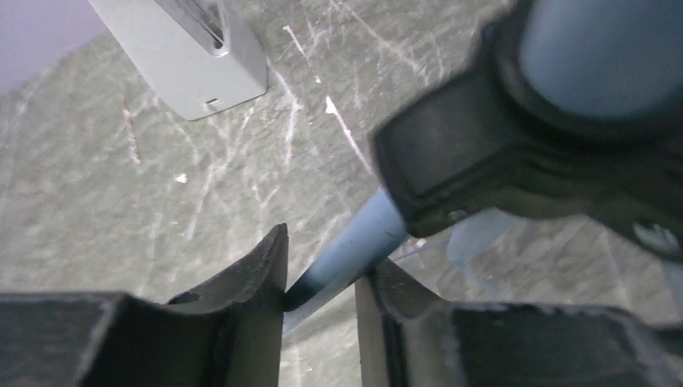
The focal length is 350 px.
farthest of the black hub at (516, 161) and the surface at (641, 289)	The surface at (641, 289)
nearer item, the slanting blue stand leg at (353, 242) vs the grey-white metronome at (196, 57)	The slanting blue stand leg
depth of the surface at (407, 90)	13.5 in
